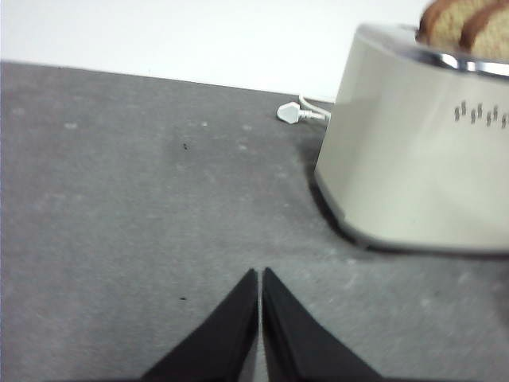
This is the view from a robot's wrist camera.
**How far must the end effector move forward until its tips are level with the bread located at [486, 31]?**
0.210 metres.

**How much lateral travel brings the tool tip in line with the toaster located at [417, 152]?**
0.124 metres right.

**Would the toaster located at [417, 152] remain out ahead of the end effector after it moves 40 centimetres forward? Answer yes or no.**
No.

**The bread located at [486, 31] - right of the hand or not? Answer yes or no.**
Yes.

